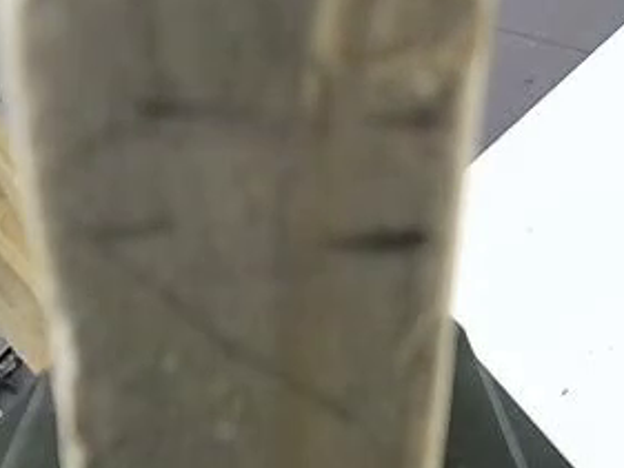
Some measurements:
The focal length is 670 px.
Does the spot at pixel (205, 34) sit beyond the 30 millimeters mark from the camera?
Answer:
yes
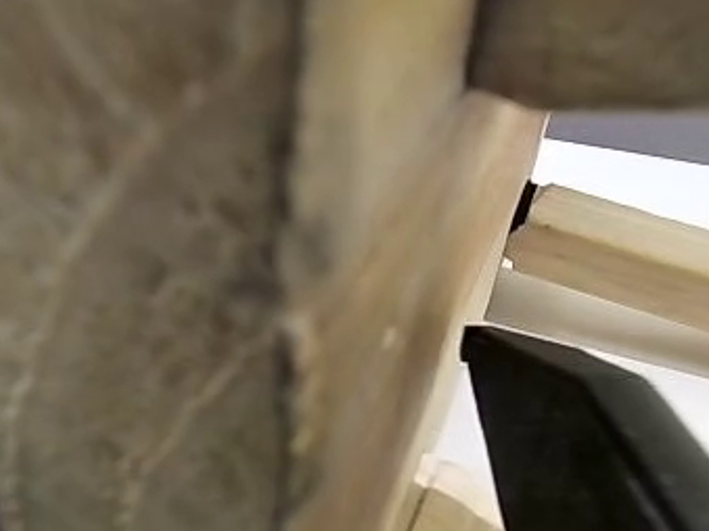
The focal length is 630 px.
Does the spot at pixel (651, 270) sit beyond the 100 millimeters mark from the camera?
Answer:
yes
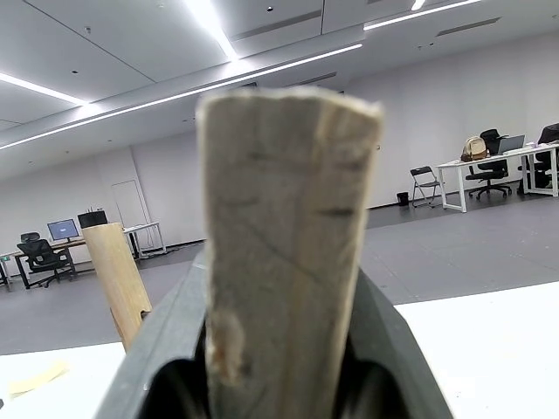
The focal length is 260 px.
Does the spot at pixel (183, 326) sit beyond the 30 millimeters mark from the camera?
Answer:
yes
